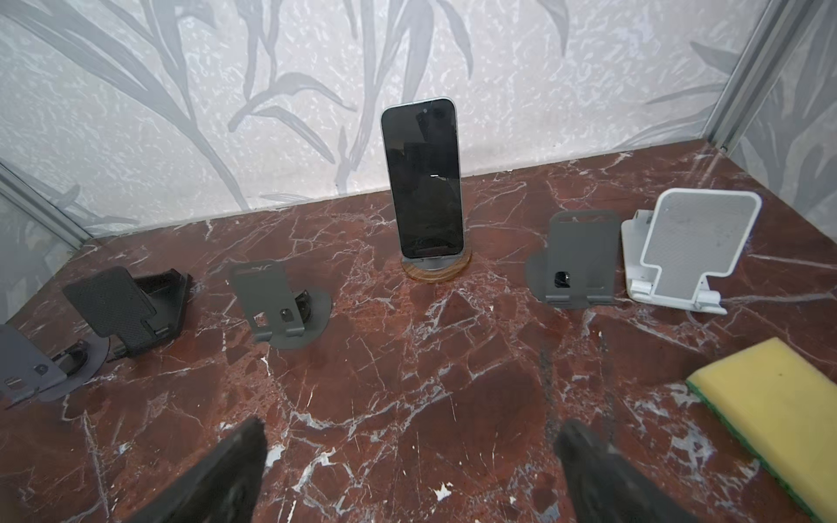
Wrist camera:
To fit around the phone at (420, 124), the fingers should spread 2.7 inches.
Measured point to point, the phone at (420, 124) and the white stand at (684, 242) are 10.0 inches apart.
